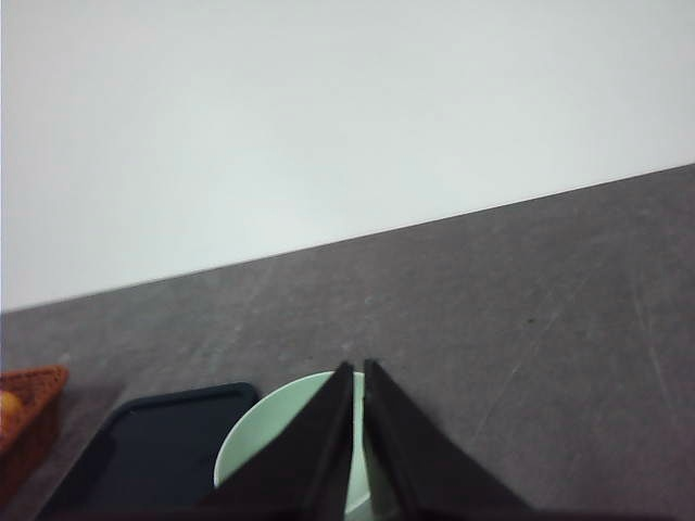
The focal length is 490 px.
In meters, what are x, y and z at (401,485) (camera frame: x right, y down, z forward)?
(0.007, 0.033, 0.073)

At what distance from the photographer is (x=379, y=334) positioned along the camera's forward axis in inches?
20.59

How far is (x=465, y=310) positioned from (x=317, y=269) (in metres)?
0.255

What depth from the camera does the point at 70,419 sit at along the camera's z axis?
1.748 ft

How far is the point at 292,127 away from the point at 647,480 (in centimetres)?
58.5

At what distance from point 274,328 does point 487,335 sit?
0.254 meters

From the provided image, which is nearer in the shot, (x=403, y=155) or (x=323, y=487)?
(x=323, y=487)

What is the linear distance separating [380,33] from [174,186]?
0.381 m

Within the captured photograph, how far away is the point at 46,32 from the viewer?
0.676m

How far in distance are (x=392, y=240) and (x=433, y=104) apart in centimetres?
19.9

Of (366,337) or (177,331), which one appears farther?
(177,331)

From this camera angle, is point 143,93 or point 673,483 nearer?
point 673,483

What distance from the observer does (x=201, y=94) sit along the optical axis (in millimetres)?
698

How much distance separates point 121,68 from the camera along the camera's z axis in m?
0.690

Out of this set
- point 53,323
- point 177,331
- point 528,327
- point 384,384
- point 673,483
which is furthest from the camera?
point 53,323

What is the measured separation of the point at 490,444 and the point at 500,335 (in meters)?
0.129

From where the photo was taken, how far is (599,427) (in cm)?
35.2

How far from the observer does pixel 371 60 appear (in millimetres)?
660

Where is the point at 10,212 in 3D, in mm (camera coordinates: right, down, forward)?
(-565, -77, 804)

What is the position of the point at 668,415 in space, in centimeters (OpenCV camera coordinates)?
(21.8, 10.9, 34.5)

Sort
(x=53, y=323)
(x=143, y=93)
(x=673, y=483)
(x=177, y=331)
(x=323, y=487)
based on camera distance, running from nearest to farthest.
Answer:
(x=323, y=487), (x=673, y=483), (x=177, y=331), (x=143, y=93), (x=53, y=323)

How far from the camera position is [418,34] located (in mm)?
642

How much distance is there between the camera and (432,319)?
1.713 ft
